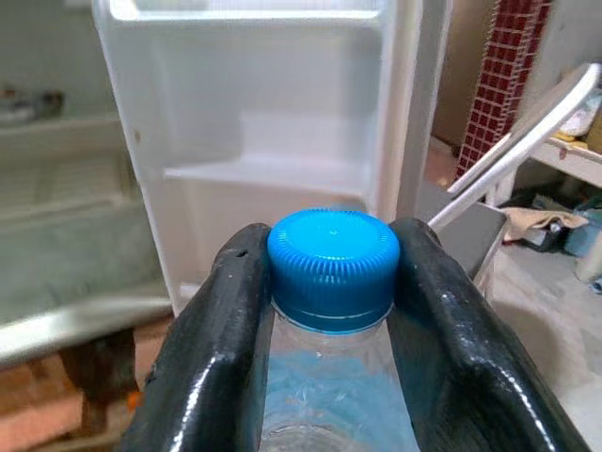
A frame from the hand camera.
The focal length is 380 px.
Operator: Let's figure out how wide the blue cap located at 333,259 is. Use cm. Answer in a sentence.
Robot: The width across the blue cap located at 333,259 works out to 2.7 cm.
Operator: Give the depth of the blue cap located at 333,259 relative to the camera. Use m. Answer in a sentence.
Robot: The blue cap located at 333,259 is at a depth of 0.078 m.
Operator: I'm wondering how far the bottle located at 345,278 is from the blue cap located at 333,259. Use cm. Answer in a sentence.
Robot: The straight-line distance between the blue cap located at 333,259 and the bottle located at 345,278 is 0.5 cm.
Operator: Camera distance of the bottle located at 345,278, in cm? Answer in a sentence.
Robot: In this image, the depth of the bottle located at 345,278 is roughly 7.6 cm.
